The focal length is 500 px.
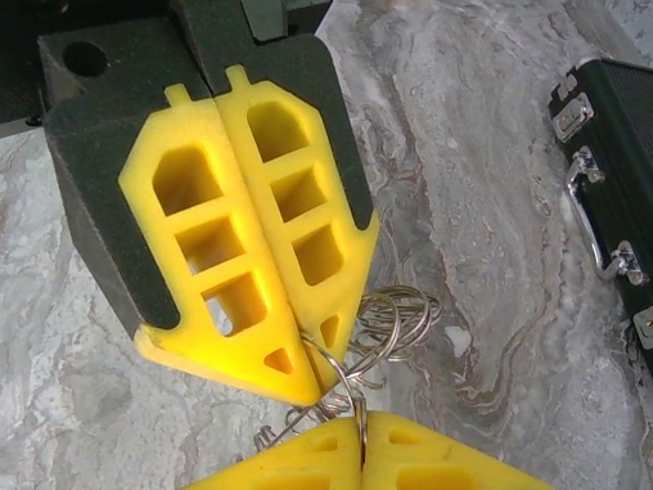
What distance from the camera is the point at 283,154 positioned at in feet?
0.344

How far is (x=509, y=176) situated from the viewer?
16.78 inches

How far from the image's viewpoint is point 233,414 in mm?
277

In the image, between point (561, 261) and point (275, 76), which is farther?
point (561, 261)

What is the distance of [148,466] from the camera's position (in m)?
0.255

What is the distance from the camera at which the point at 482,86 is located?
47.9 cm

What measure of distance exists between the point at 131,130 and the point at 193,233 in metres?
0.019

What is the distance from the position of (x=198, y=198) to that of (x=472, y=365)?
0.901 feet

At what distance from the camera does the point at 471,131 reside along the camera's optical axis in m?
0.442

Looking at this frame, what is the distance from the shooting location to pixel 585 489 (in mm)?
302

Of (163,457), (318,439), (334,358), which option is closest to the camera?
(318,439)

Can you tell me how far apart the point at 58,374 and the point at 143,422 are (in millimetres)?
51

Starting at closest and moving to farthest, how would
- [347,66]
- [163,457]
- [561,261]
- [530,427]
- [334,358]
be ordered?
[334,358], [163,457], [530,427], [561,261], [347,66]

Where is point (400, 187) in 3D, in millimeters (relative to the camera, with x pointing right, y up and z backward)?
(58, 45, -389)

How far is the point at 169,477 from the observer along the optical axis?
0.254m

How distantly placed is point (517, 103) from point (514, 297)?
0.218 meters

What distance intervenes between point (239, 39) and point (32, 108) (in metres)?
0.045

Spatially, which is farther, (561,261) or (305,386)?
(561,261)

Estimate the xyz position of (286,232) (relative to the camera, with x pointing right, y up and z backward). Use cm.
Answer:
(-0.8, 0.2, -9.6)

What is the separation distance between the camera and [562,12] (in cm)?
59.5

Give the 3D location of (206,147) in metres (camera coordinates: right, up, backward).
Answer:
(-0.020, 0.017, -0.086)

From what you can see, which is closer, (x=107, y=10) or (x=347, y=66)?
(x=107, y=10)

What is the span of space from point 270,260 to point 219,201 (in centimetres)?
1.5
